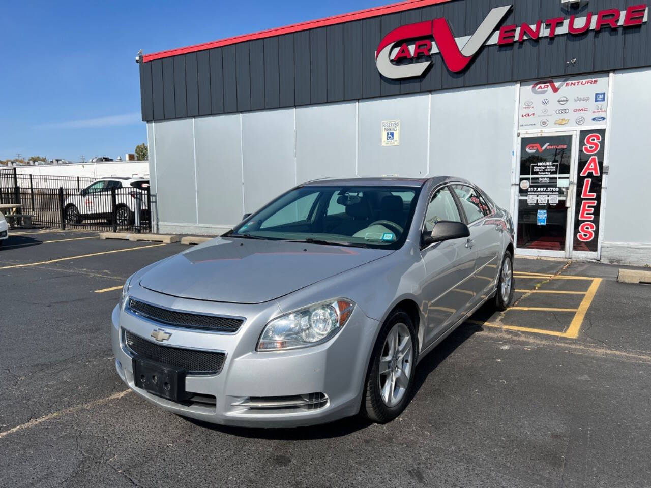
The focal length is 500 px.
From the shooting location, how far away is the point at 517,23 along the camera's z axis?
9.64 m

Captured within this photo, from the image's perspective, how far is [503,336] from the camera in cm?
503

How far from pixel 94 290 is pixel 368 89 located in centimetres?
728

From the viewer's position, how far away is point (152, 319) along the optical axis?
2.91 meters

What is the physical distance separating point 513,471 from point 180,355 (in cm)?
190

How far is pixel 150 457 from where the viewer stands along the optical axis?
2830mm

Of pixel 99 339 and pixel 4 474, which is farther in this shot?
pixel 99 339

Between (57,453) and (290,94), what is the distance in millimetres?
10752

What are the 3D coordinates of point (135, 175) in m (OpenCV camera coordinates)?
(-16.03, -5.82, 42.25)

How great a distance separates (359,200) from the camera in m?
4.25

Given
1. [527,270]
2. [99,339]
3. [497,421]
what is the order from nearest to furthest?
[497,421] < [99,339] < [527,270]

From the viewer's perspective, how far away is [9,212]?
18.4m

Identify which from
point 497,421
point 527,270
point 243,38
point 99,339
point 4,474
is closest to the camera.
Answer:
point 4,474

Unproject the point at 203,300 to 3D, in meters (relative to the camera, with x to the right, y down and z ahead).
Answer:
(-0.69, 0.32, 2.81)

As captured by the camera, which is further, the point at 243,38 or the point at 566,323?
the point at 243,38

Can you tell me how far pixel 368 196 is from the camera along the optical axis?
167 inches

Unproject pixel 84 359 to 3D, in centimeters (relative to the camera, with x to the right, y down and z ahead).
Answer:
(-210, 100, 437)

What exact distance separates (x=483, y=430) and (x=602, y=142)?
790 cm

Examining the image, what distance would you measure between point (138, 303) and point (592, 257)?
353 inches

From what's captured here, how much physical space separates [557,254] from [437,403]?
294 inches

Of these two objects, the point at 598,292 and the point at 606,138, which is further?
the point at 606,138

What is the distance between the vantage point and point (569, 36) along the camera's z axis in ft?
30.3

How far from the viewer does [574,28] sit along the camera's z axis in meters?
9.12
